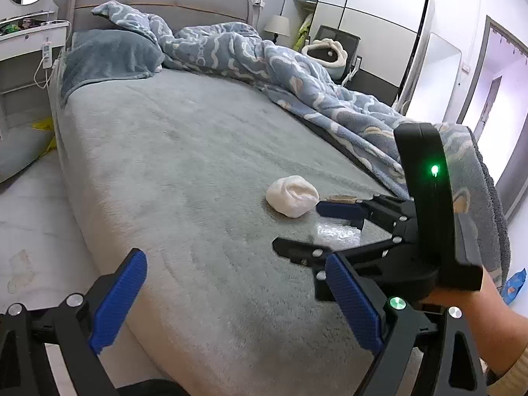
<question>At which pixel can you see the grey bed, and how far away, in mm? (Use 'N/A' if it's out of view.)</question>
<answer>(178, 170), 347 millimetres</answer>
<question>Point to the blue patterned duvet, then give the depth in mm. (Use 'N/A' if it's out of view.)</question>
<answer>(294, 77), 671 millimetres</answer>
<question>The crumpled white wad near (292, 196) less wide than 95 millimetres? (Use 'N/A' if it's out of view.)</question>
<answer>yes</answer>
